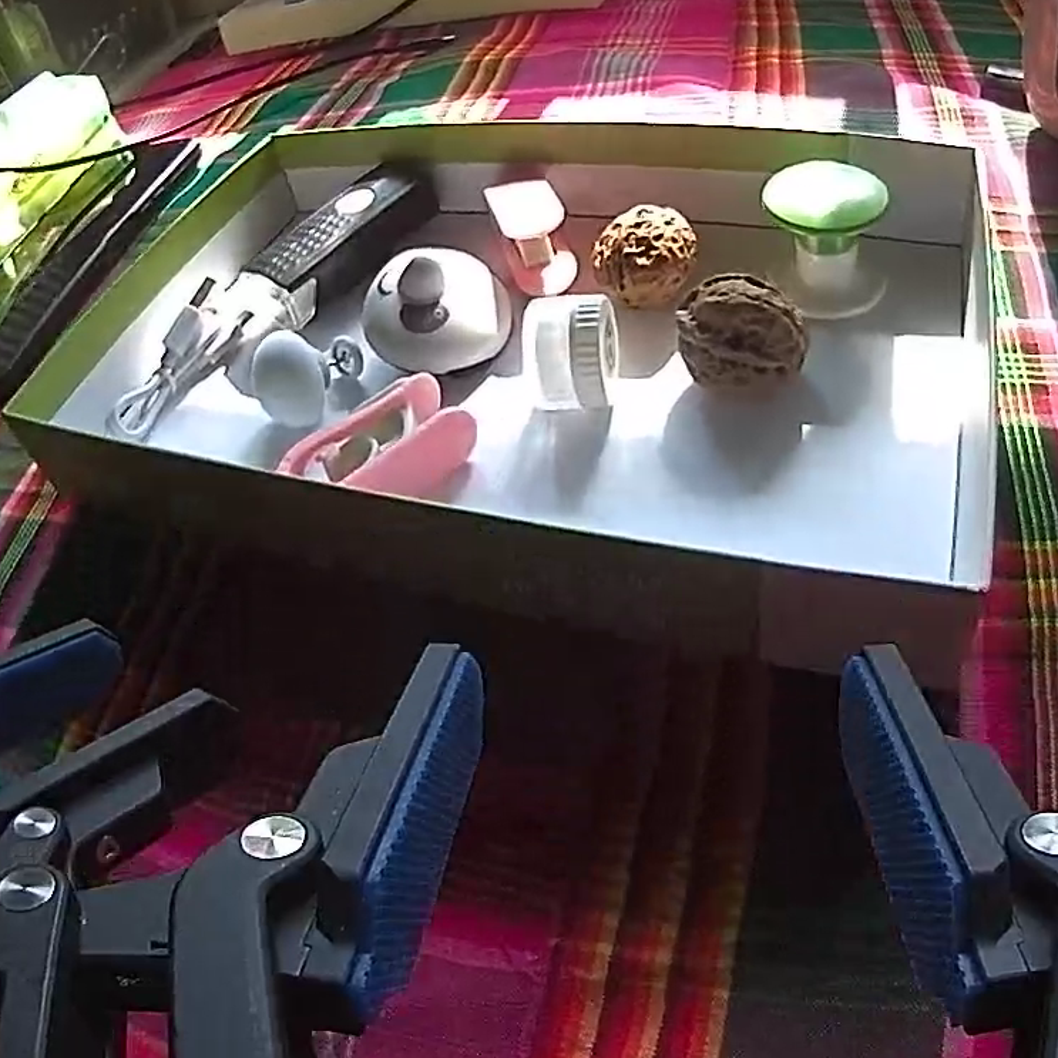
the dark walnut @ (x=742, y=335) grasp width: 2.9 centimeters
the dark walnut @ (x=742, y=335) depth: 20.0 centimeters
